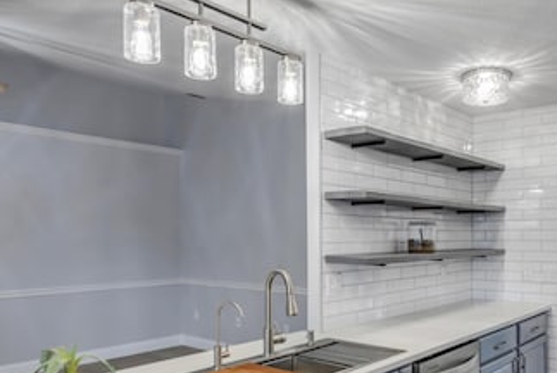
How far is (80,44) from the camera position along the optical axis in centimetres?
349

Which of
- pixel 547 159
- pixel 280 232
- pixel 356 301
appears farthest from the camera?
pixel 280 232

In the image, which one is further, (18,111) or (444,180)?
(18,111)

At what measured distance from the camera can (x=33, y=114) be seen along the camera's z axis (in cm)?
557

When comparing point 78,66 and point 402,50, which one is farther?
point 78,66

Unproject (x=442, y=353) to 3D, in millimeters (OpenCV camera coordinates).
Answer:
(802, 818, 2335)

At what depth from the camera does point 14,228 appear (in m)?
5.61

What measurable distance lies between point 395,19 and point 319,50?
58cm

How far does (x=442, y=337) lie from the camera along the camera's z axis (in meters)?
2.45

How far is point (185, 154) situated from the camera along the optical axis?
258 inches

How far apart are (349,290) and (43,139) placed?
13.3 ft

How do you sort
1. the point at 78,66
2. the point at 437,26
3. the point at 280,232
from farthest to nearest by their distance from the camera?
1. the point at 280,232
2. the point at 78,66
3. the point at 437,26

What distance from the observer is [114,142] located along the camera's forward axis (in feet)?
20.3

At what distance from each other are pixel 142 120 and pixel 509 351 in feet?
15.3

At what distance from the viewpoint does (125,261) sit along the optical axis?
620cm

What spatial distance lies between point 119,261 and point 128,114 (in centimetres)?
162

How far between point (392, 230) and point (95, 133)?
12.9 ft

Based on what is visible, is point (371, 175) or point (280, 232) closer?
point (371, 175)

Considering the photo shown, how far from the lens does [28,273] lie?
5651 millimetres

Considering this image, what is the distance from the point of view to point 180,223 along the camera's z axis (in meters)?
6.58

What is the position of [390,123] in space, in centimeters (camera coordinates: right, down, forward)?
(74, -41, 330)

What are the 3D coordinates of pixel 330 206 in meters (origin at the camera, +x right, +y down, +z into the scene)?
(0.30, 0.11, 2.86)

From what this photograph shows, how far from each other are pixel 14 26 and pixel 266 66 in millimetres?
1456
